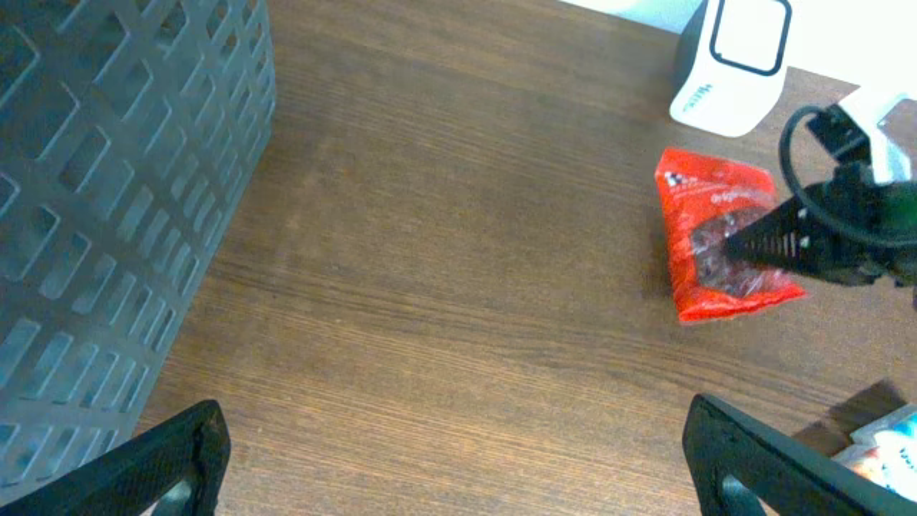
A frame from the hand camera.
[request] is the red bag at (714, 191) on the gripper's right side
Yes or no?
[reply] yes
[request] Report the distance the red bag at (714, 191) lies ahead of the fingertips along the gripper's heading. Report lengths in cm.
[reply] Something like 32.1 cm.
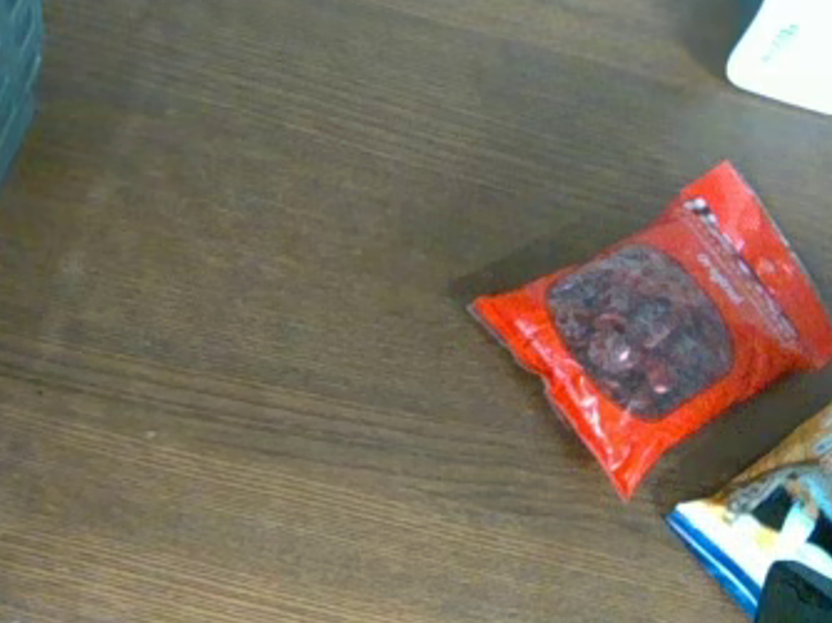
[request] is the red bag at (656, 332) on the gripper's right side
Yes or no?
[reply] yes
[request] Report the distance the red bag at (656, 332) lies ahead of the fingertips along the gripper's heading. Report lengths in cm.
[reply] Something like 27.1 cm.
